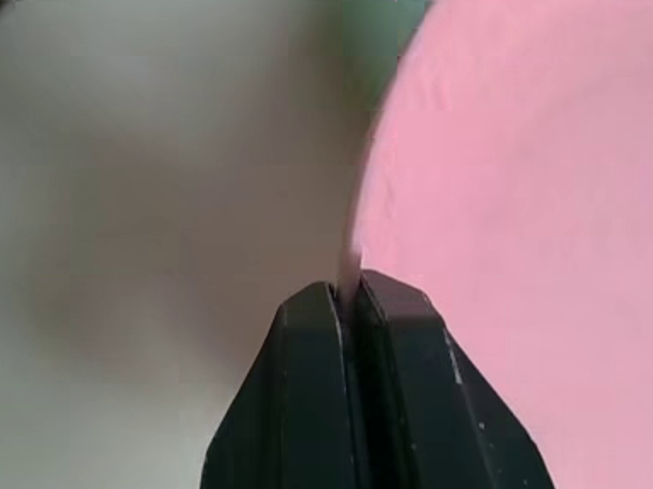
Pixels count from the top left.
[request] If I'm looking through this camera, how far away is pixel (471, 430)? Use mm.
[reply] 65 mm
[request] i need the depth for pixel (469, 65)
Use mm.
[reply] 127 mm
[request] Give me the depth of pixel (566, 251). Use mm.
[reply] 138 mm
[request] Now find how far pixel (469, 65) is from pixel (556, 413). Use mm.
[reply] 70 mm
[request] Find the depth of pixel (556, 413). Use mm.
[reply] 135 mm
[request] how much behind pixel (421, 414) is pixel (450, 237)
Use mm.
[reply] 60 mm
[request] Kindly provide the distance between pixel (450, 237) and pixel (566, 251). Use mm.
[reply] 28 mm
[request] What's the length of the vector from pixel (471, 430) to pixel (421, 414)? Use mm.
[reply] 5 mm
